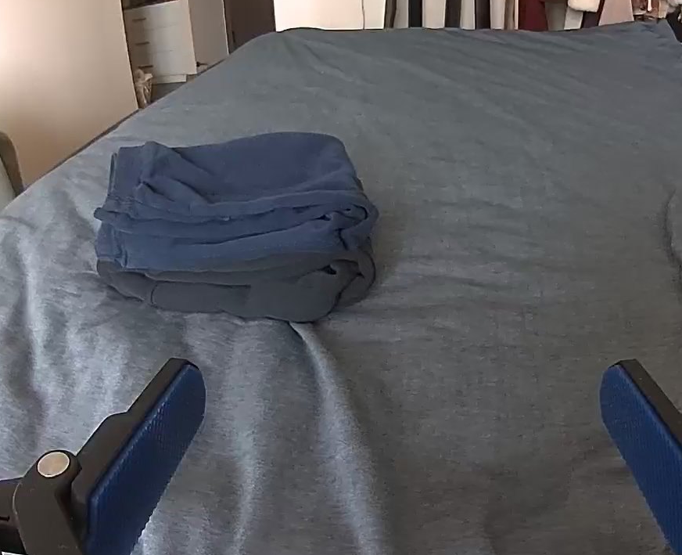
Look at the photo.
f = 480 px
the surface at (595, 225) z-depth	49 cm
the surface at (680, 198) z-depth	51 cm
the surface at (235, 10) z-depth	339 cm
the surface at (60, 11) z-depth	185 cm
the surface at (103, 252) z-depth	42 cm
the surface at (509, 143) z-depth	67 cm
